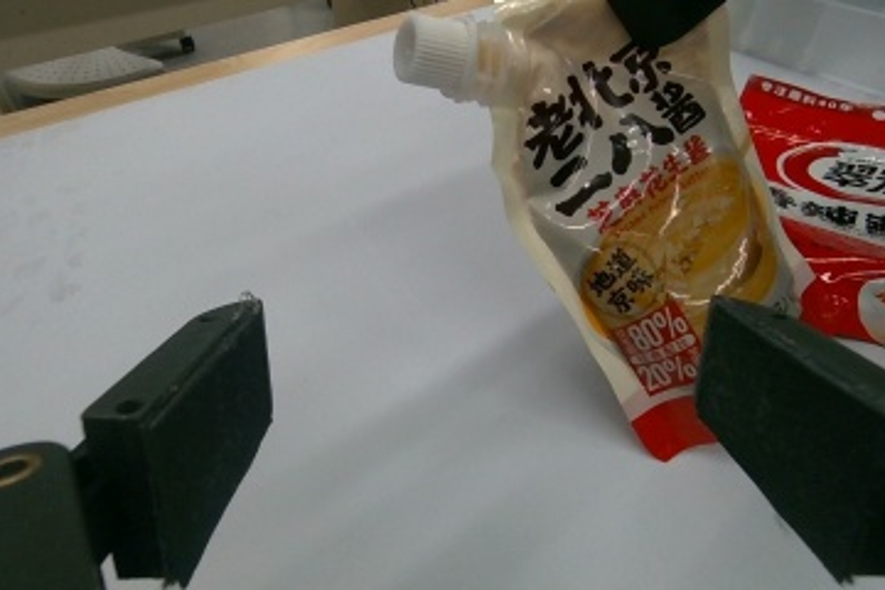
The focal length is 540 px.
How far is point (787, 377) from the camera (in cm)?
7.6
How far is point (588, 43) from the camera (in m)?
0.16
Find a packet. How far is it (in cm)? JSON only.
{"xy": [647, 227], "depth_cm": 16.4}
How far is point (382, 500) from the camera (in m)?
0.18
